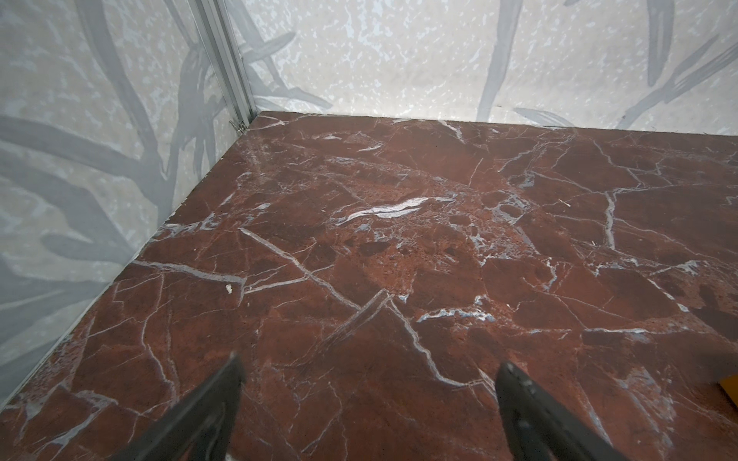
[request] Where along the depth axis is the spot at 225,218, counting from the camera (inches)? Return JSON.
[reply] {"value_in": 10.1}
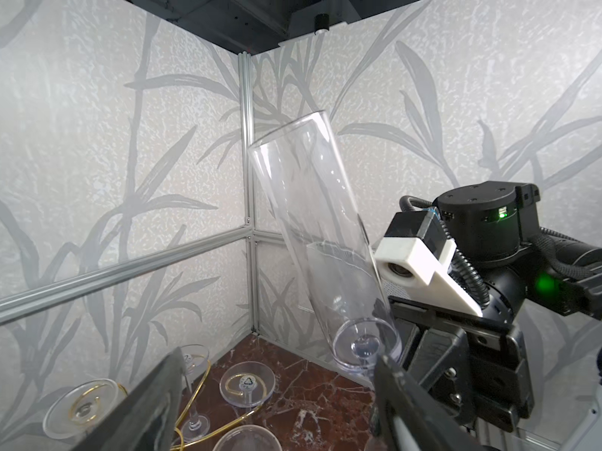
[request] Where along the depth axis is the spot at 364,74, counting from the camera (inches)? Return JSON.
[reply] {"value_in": 27.1}
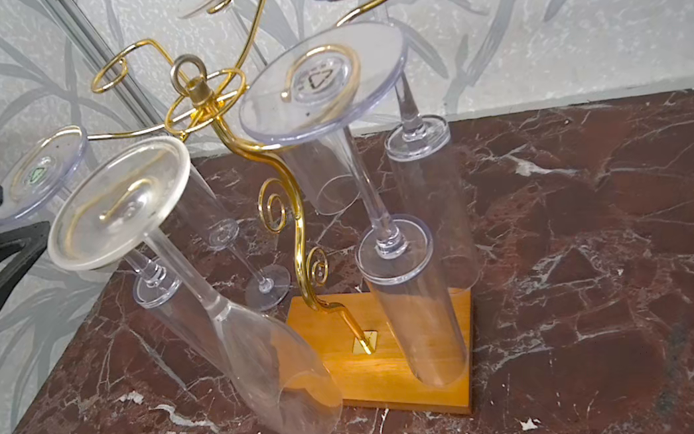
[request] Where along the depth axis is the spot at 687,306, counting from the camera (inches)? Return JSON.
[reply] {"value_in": 16.3}
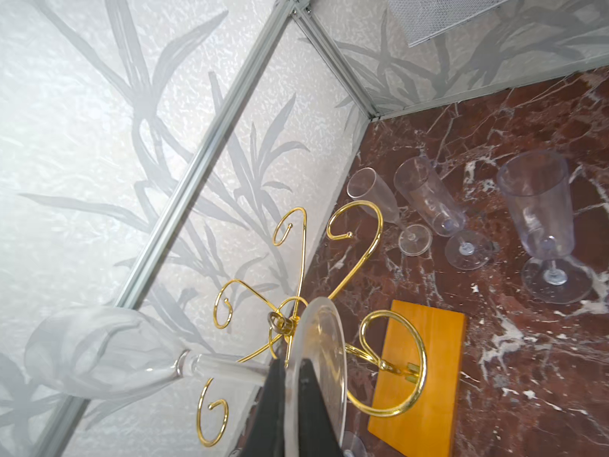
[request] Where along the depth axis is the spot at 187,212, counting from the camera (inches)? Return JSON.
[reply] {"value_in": 21.9}
